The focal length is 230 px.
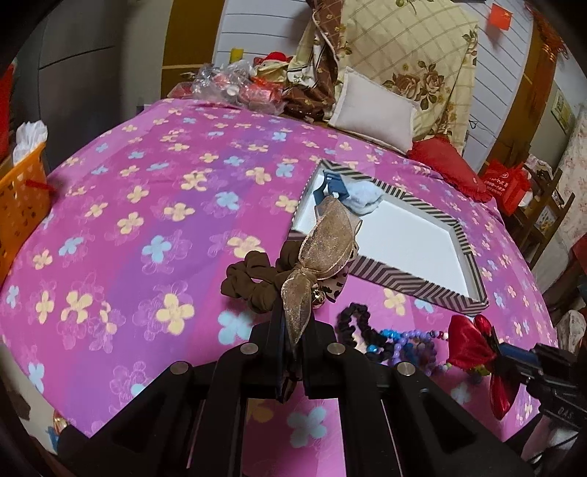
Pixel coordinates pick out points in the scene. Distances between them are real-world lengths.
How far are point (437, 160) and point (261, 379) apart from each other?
99.9 cm

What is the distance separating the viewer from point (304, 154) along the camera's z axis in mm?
494

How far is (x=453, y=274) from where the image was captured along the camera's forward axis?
0.327 metres

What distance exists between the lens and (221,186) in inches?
13.20

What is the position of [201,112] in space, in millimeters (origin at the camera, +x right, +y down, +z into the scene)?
(-279, -405, 555)

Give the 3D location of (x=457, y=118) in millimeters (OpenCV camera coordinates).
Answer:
(839, -657, 786)

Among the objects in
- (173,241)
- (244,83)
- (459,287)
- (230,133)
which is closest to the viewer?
(173,241)

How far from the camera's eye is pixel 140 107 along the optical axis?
1.053 meters

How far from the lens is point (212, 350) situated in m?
0.177

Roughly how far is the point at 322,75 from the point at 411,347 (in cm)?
103.1

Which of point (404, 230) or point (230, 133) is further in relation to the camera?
point (230, 133)

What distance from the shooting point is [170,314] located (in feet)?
0.614

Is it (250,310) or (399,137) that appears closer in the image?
(250,310)

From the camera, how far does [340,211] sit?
5.66 inches

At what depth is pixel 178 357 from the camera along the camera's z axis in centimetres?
16.3

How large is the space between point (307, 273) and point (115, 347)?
0.633 ft

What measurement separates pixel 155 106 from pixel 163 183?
0.470 metres

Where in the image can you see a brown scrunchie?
[250, 283]
